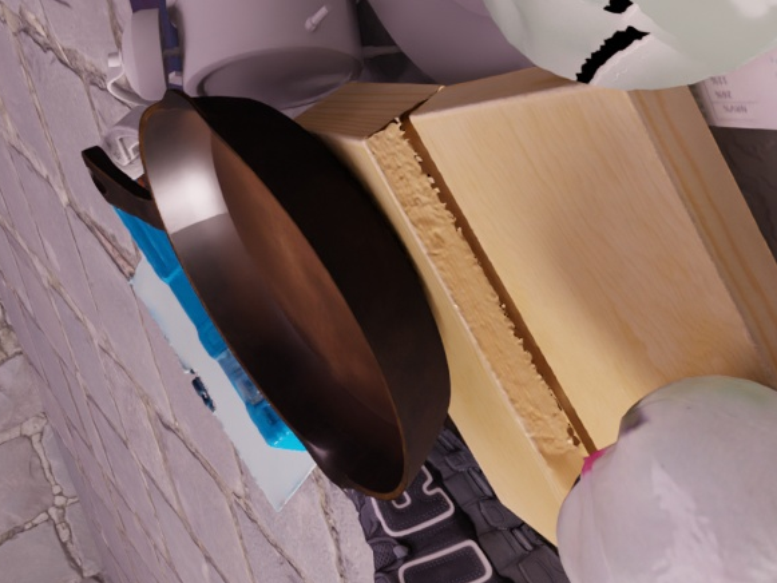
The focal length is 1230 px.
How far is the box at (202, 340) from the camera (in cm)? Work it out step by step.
Edge pixels: (115, 210), (296, 491)
Actual size ≈ 24.8 cm
Size in pixels = √((296 - 115)² + (491 - 210)²) = 334 px
Depth = focal length × actual size / size in pixels = 1230 × 24.8 / 334 = 91.3 cm
